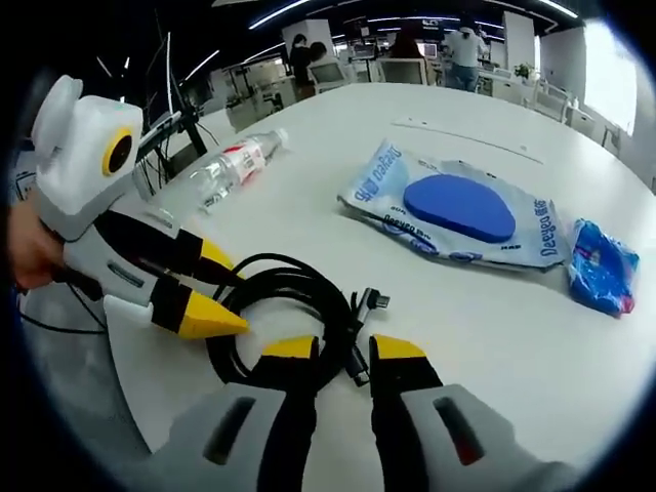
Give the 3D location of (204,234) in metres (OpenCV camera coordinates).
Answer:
(-0.166, -0.005, 0.228)

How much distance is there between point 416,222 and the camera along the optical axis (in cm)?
17.5

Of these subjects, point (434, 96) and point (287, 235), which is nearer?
point (287, 235)

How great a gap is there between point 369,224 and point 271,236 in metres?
0.094

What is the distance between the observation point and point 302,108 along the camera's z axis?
594 mm

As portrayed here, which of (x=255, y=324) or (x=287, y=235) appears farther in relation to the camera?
(x=287, y=235)

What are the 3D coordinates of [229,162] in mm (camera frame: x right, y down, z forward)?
(-151, -103, 253)

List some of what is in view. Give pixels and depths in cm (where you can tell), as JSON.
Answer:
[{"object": "blue disc", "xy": [458, 210], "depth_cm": 16.9}, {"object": "small blue wrapper", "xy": [602, 267]}]

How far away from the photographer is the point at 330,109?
51.2 centimetres

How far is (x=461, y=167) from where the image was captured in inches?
8.07

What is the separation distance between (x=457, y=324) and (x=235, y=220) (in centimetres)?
24.1

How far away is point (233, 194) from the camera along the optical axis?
0.910 feet

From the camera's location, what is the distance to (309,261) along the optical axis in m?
0.173

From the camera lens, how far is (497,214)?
157 mm

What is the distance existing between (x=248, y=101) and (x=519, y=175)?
5280mm

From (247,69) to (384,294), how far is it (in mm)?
5553

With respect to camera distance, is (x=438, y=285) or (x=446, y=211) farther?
(x=446, y=211)

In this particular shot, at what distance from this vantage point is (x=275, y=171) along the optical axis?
0.971ft
